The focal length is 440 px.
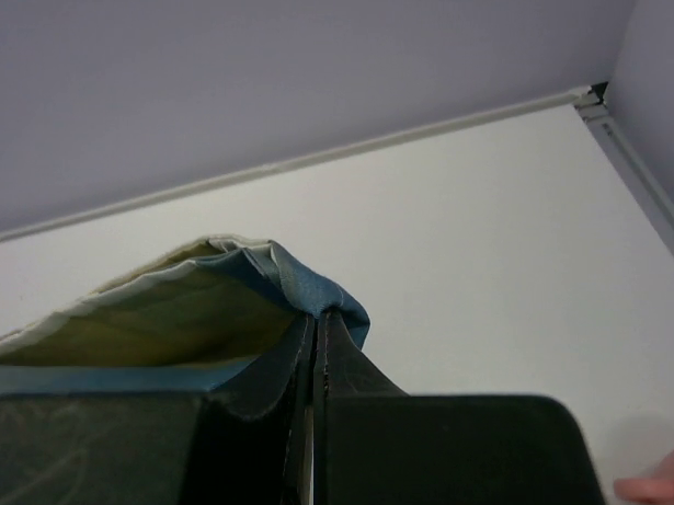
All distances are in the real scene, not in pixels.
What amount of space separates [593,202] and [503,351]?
0.791ft

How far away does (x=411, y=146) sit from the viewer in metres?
0.683

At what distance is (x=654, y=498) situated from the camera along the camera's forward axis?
1.133 ft

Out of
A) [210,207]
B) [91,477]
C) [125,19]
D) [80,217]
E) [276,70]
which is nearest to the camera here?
[91,477]

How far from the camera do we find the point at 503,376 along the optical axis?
0.458m

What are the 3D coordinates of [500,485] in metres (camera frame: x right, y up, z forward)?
(0.011, -0.016, 0.030)

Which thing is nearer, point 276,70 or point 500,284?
point 500,284

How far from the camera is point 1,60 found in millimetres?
558

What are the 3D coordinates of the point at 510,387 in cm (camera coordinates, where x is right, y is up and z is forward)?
(18.2, -14.2, 45.1)

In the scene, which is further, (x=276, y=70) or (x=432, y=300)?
(x=276, y=70)

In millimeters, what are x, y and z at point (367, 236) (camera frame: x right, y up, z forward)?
(42, 23, 603)

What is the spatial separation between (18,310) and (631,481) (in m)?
0.827

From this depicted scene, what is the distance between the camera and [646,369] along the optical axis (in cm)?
43.2

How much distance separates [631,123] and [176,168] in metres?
0.712

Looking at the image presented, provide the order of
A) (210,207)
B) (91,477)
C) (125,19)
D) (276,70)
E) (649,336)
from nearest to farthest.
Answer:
1. (91,477)
2. (649,336)
3. (125,19)
4. (276,70)
5. (210,207)

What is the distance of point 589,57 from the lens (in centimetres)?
64.0

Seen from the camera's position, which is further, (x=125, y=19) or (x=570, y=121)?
(x=570, y=121)

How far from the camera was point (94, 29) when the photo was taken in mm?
537

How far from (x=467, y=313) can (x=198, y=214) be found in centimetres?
44.7

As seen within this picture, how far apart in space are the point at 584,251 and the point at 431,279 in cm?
18.6

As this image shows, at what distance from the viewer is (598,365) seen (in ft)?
1.454

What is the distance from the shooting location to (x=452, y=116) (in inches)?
27.70

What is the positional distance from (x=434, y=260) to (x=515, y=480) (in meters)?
0.540
